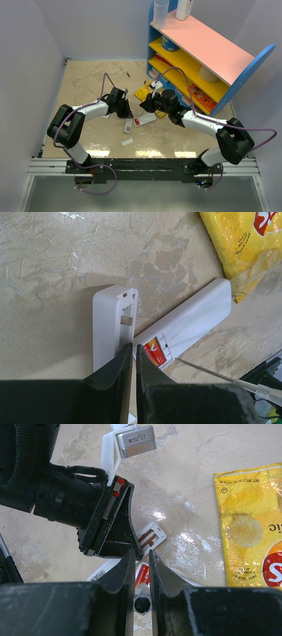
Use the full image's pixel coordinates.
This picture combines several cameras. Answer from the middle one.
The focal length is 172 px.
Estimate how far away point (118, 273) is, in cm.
13.5
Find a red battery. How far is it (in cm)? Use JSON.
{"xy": [154, 351], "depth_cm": 17.2}
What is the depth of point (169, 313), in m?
0.178
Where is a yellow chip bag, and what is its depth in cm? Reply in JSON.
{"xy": [247, 243], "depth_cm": 17.1}
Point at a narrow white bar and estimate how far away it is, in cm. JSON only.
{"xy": [107, 326], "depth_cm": 12.4}
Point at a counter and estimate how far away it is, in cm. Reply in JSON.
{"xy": [53, 265], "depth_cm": 11.0}
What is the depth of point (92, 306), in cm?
13.6
